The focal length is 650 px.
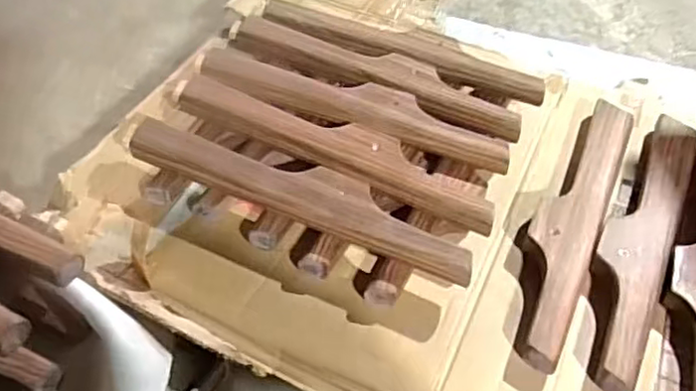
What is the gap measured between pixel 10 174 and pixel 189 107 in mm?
471

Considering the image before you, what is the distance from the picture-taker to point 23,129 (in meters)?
1.383

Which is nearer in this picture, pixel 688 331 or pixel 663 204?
pixel 688 331

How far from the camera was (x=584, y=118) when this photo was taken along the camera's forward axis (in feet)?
4.113

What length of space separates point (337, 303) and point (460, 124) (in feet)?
1.308

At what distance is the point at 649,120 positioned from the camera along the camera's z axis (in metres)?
1.251

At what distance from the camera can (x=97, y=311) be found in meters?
0.818

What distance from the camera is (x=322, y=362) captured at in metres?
0.857

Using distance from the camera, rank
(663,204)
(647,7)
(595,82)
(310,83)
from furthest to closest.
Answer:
(647,7) > (595,82) > (310,83) > (663,204)

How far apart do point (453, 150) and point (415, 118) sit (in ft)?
0.331

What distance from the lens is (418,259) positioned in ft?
2.957

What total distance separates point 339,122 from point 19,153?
71.2 centimetres

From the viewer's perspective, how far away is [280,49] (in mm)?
1240

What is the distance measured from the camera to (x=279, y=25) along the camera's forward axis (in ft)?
4.164

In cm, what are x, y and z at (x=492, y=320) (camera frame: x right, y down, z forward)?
(19.9, 17.2, 91.7)

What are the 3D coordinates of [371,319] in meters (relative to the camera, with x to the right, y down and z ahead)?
(0.031, 0.169, 0.900)

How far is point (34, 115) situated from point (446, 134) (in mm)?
944

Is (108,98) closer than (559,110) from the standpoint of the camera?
No

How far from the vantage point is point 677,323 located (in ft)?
3.005

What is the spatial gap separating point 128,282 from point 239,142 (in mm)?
316

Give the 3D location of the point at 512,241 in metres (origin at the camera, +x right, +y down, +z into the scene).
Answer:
(0.253, 0.071, 1.018)

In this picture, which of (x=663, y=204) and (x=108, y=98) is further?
(x=108, y=98)

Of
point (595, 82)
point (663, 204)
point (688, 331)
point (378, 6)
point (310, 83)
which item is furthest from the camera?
point (378, 6)
